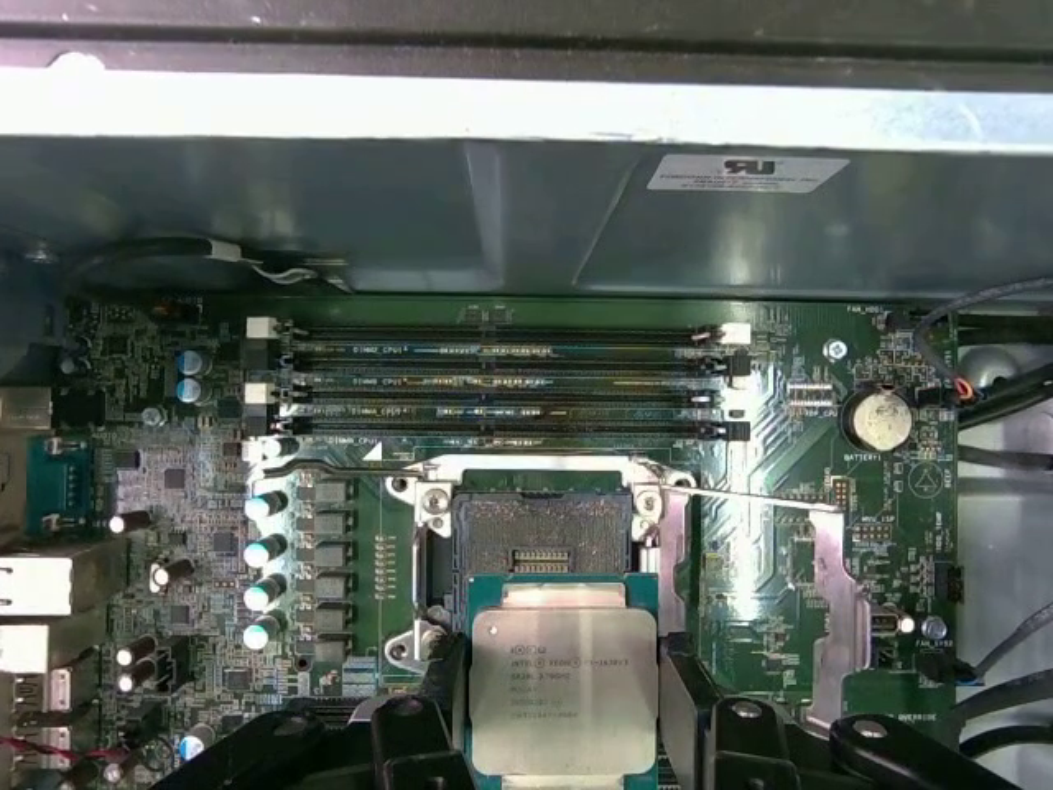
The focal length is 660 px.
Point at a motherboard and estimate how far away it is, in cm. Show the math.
Position in the image: (316, 473)
Edges: (36, 546), (955, 517)
Apparent size = sqrt((955 - 36)^2 + (546 - 517)^2) = 919 px
Physical size: about 29.9 cm
Distance from the camera = focal length * physical size / apparent size = 660 * 29.9 / 919 = 21.5 cm
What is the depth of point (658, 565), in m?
0.21
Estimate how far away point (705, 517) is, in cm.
22.0
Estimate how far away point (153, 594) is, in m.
0.21
